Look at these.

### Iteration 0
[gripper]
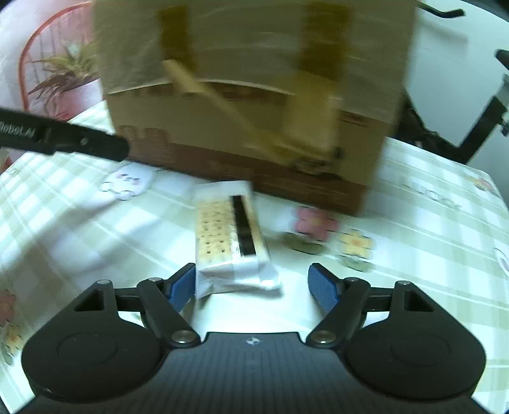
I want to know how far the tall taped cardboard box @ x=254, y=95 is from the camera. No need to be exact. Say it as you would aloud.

Sixteen centimetres.

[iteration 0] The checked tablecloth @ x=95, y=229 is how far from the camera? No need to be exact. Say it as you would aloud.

Nineteen centimetres.

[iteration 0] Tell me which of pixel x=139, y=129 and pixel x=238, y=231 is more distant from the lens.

Pixel x=139, y=129.


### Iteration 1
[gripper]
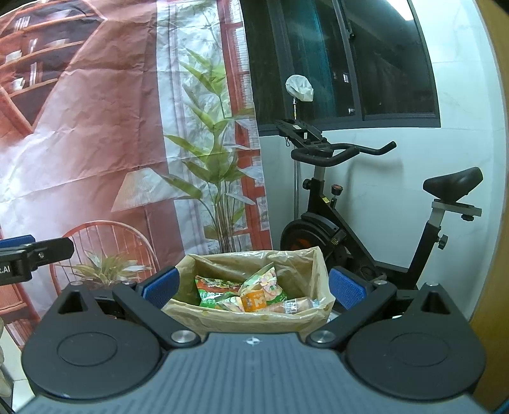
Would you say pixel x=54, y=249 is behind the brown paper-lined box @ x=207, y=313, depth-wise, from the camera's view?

No.

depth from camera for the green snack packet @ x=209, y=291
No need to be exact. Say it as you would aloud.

Forty-nine centimetres.

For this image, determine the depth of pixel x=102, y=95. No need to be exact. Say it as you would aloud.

Fifty-nine centimetres.

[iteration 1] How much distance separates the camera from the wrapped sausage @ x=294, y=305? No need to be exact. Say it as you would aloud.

Thirty-four centimetres.

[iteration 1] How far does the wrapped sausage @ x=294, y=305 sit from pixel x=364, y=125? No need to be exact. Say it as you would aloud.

One hundred eighteen centimetres.

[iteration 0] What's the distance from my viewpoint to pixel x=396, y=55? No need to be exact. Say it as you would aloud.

Ten centimetres.

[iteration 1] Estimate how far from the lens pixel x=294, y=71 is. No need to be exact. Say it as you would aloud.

One hundred fifty centimetres.

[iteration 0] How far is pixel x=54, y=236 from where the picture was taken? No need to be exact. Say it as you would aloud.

Nineteen centimetres.

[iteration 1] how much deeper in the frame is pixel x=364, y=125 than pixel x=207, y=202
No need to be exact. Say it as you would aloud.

Twenty-nine centimetres.

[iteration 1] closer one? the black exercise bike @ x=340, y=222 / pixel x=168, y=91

Pixel x=168, y=91.

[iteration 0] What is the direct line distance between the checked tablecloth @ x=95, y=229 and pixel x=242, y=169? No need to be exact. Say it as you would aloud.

Sixteen centimetres.

